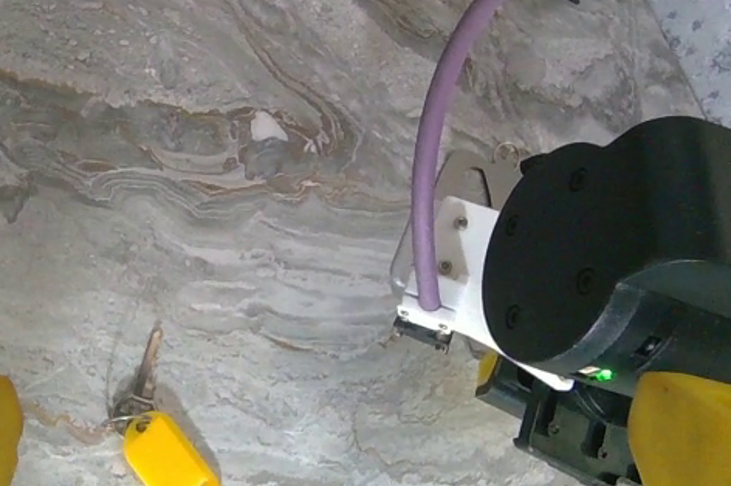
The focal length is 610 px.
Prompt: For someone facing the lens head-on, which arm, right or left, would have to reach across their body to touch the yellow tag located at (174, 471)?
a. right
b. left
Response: b

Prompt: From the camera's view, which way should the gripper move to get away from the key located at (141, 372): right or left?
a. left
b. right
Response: b

